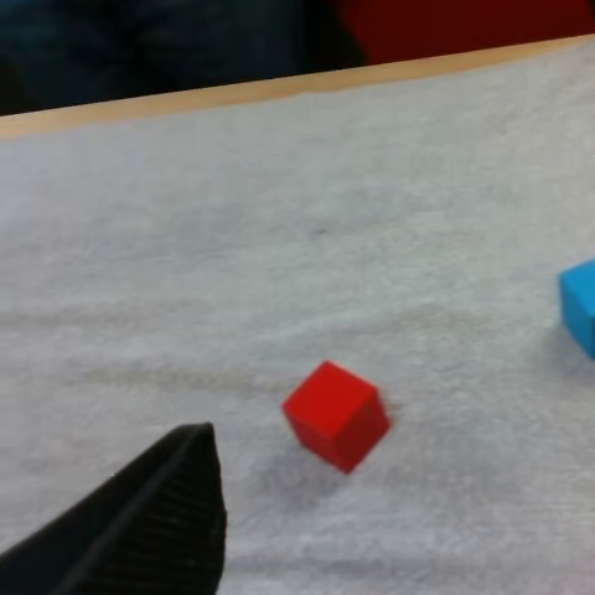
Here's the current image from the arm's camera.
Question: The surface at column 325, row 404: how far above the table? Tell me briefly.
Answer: Its height is 0.035m.

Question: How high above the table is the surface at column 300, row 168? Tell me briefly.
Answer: It's 0.000m up.

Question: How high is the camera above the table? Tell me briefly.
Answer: The camera is at 0.348m.

